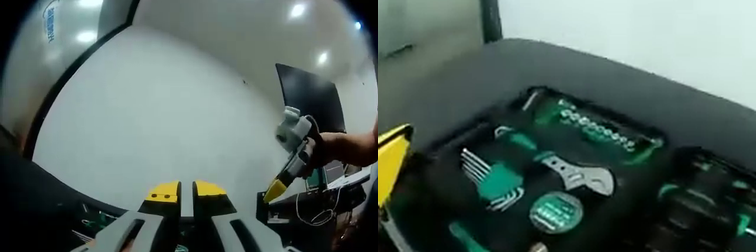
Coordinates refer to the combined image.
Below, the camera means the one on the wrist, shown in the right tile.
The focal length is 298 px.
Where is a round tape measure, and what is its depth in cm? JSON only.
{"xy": [557, 214], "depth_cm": 29.5}
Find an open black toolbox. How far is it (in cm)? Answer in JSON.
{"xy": [652, 201], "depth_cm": 31.8}
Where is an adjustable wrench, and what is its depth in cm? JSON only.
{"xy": [575, 172], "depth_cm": 34.4}
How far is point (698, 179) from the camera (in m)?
0.34
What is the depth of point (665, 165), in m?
0.36
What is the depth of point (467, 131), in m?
0.41
